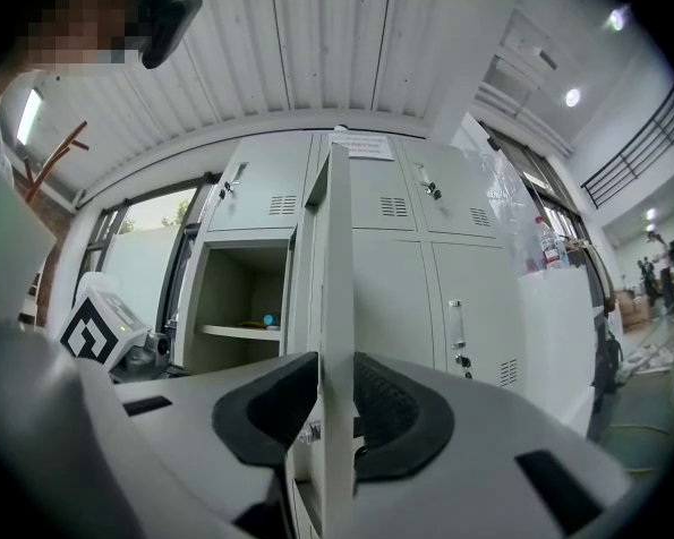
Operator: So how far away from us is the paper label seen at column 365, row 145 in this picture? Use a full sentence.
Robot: Along the camera's viewing axis, the paper label seen at column 365, row 145 is 19.8in out.
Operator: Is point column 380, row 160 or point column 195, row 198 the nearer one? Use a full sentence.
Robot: Comparing point column 380, row 160 with point column 195, row 198, the nearer to the camera is point column 380, row 160.
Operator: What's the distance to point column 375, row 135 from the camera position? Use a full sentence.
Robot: The camera sees point column 375, row 135 at a depth of 20.9in.
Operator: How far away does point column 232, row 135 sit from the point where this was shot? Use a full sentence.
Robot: The camera's distance to point column 232, row 135 comes out to 45.1in.
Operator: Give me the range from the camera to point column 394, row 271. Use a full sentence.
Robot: The distance from the camera to point column 394, row 271 is 14.1in.
